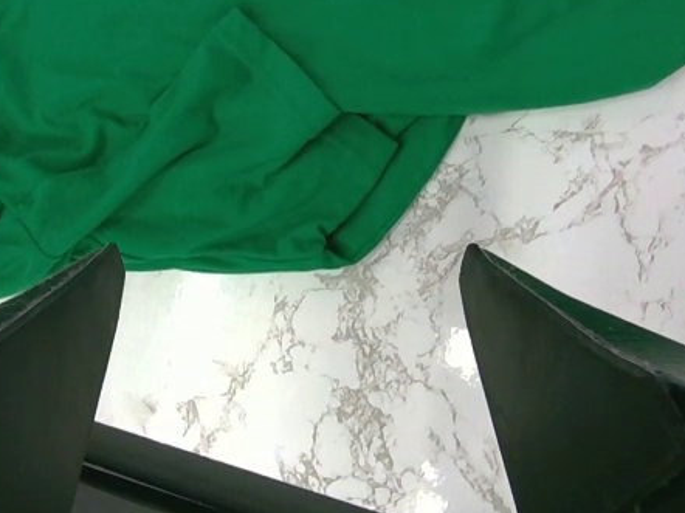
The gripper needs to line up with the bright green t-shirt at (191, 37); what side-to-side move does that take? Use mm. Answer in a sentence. The off-center distance of the bright green t-shirt at (191, 37) from the gripper centerline is 58 mm to the left.
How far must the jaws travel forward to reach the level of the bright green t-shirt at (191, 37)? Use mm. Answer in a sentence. Measured along the approach axis, the fingertips are short of the bright green t-shirt at (191, 37) by 212 mm.
